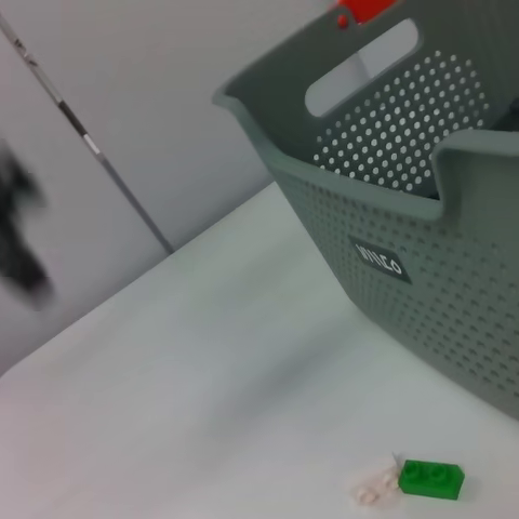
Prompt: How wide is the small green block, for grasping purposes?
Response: 1.6 cm

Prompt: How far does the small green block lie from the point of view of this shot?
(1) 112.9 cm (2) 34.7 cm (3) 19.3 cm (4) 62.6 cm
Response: 2

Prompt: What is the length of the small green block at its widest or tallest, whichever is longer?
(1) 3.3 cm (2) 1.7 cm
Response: 1

